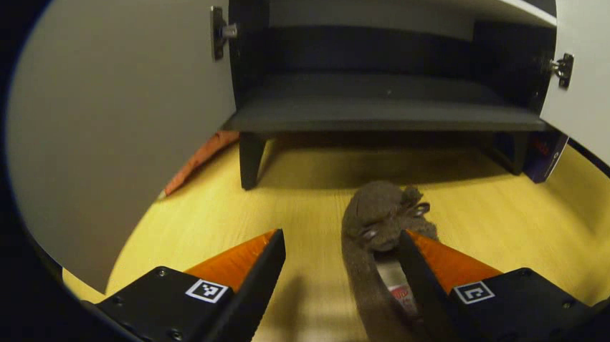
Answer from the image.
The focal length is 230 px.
The 3D distance between the surface at (335,235) and the yellow floor located at (515,216) comes to 264 millimetres.
The yellow floor located at (515,216) lies at roughly 222 millimetres from the camera.
The actual distance between the surface at (434,253) and the surface at (372,4) is close to 495 millimetres.
The distance from the camera to the surface at (434,253) is 111 millimetres.
The distance between the lens and the surface at (335,235) is 257 millimetres.
